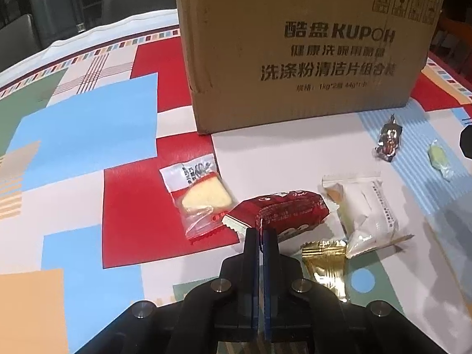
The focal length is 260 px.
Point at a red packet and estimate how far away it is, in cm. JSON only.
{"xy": [280, 216], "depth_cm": 12.8}
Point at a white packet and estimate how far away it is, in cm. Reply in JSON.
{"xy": [367, 212], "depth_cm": 14.5}
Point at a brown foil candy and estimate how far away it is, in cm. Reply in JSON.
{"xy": [390, 138], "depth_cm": 20.6}
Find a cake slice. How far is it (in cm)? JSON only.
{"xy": [201, 200], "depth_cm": 16.6}
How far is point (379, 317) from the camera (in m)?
0.062
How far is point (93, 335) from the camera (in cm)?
10.9
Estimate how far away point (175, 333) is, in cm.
5.6
